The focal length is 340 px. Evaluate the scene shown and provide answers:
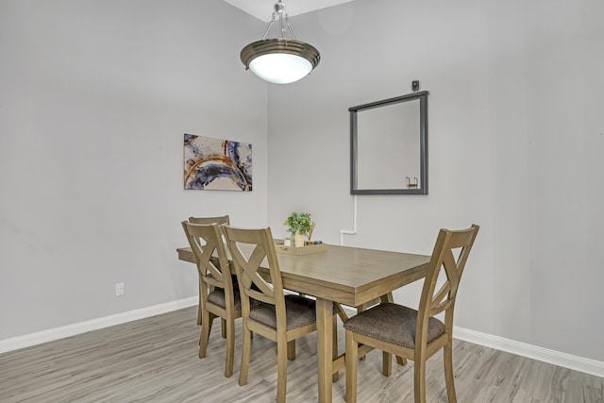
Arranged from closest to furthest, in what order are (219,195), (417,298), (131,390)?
(131,390), (417,298), (219,195)

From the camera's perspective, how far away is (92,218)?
2928 millimetres

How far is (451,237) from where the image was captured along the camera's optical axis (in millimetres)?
1512

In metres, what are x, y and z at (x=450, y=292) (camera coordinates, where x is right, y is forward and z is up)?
(0.76, 1.77, -0.47)

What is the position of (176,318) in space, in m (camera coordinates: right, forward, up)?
(-1.18, 3.23, -1.10)

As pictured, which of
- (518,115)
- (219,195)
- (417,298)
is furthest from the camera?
(219,195)

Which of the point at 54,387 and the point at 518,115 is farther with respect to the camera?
the point at 518,115

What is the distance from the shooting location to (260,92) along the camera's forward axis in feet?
14.1

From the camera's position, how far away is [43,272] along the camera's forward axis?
2.70 metres

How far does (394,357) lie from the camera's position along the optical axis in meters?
2.43

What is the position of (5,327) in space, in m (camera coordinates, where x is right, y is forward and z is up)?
(-2.18, 2.53, -0.92)

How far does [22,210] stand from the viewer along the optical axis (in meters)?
2.59

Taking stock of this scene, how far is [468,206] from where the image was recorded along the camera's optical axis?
2732mm

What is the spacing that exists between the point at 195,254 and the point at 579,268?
255cm

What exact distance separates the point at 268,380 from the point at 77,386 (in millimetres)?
1147

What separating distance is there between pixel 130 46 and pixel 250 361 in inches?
115

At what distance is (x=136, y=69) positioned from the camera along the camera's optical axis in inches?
126

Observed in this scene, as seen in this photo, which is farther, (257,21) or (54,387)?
(257,21)

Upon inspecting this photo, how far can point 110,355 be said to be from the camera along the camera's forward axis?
247 cm

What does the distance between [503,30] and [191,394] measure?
3259 millimetres

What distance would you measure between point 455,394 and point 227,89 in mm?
3572

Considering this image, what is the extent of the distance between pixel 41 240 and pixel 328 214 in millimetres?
2544

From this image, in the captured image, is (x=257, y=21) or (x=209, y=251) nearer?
(x=209, y=251)
